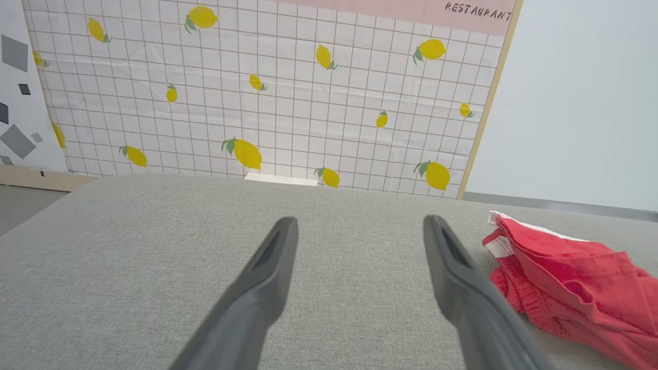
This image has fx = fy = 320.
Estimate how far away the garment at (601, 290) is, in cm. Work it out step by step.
Real size ≈ 7.8 cm
Edges: (580, 342), (618, 252)
Apparent size = √((618 − 580)² + (342 − 252)²) = 98 px
Depth = focal length × real size ÷ apparent size = 320 × 7.8 ÷ 98 = 25.5 cm
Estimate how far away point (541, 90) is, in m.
1.036
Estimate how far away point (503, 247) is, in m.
0.298
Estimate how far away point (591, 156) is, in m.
1.150
